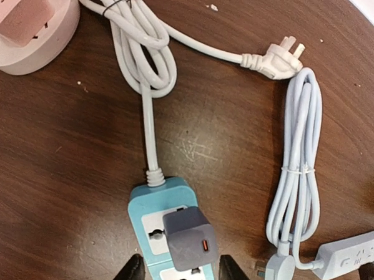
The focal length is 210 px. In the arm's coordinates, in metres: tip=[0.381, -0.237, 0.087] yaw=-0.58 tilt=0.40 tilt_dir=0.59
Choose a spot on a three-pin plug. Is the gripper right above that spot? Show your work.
Three-pin plug: at (277, 59)
Spot straight below the gripper: (176, 247)
Error right in the image: about 0.092 m
Error up in the image: about 0.132 m
Image right, in the arm's axes = (cos(yaw), sin(yaw)) = (cos(-0.58), sin(-0.58)) = (0.836, -0.548)
Image up, in the arm's axes = (-sin(yaw), cos(yaw)) = (0.548, 0.836)
Move = error right * image right + error up * image up = 0.092 * (0.836, -0.548) + 0.132 * (0.548, 0.836) = (0.149, 0.060) m
New position = tip + move = (0.381, -0.237) + (0.149, 0.060) = (0.530, -0.177) m
Length of the move = sqrt(0.149^2 + 0.060^2) = 0.161 m
Lined up (within 0.02 m)? 0.161 >= 0.02, so no
